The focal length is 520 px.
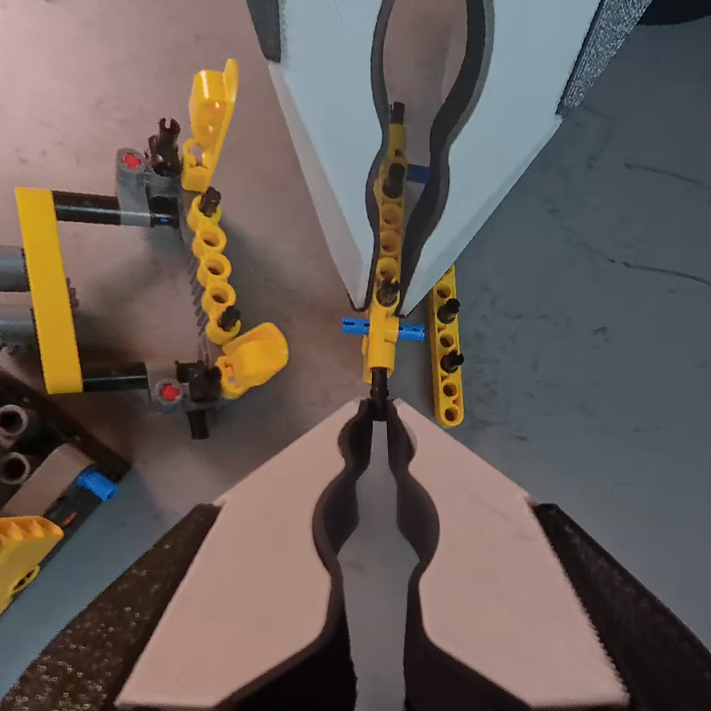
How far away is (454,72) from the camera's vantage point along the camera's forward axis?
20.5cm

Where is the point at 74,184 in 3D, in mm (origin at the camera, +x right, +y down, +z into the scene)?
(-85, -48, 180)

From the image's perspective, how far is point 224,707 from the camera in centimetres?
5.7

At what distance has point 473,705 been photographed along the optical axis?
0.06 m

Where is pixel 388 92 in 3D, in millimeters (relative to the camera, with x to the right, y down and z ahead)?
(13, -85, 201)

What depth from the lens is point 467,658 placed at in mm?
61

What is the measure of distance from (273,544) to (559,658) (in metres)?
0.05

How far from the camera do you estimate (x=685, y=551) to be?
167 mm

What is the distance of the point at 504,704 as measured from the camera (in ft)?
0.18

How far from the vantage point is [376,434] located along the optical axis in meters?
0.17

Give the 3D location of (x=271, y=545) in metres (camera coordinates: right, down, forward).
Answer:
(-0.014, 0.033, 0.083)

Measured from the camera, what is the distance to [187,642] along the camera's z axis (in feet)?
0.21

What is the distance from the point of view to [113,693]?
0.194 feet
